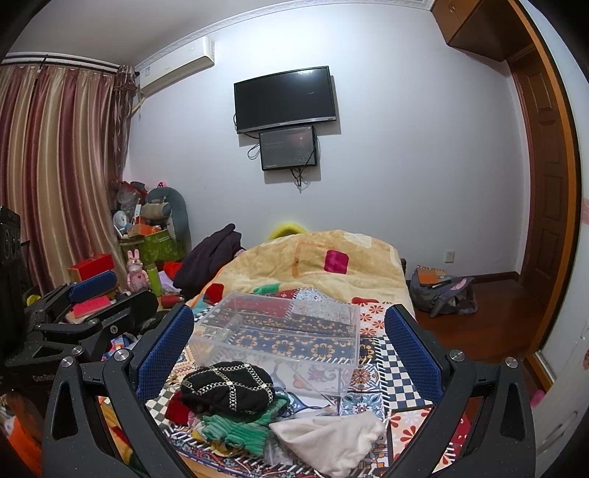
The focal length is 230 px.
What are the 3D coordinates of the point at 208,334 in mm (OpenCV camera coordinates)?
(-140, 160, 363)

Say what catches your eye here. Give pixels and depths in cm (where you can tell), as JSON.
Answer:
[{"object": "white cloth pouch", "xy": [331, 438]}, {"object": "clear plastic box", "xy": [280, 331]}, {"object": "bag", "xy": [442, 294], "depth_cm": 115.9}]

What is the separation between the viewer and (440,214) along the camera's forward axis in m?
1.42

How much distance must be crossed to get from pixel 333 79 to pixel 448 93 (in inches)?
36.37

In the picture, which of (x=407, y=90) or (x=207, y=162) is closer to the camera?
(x=407, y=90)

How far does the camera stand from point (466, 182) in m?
1.29

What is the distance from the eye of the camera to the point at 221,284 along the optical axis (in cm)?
82.2

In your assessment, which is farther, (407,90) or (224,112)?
(224,112)

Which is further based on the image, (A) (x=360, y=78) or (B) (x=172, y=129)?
(B) (x=172, y=129)

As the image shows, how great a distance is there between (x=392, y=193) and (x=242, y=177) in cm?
112.8

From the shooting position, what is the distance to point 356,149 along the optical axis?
1447 mm

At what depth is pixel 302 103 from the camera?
1359 millimetres

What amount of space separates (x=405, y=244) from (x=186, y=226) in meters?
1.80

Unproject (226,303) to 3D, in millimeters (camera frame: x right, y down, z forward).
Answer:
(-121, 117, 426)

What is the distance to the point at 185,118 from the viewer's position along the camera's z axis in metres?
1.65

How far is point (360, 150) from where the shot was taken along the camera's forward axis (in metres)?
1.44

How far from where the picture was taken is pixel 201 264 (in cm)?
97.2

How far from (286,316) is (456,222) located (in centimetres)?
164.7
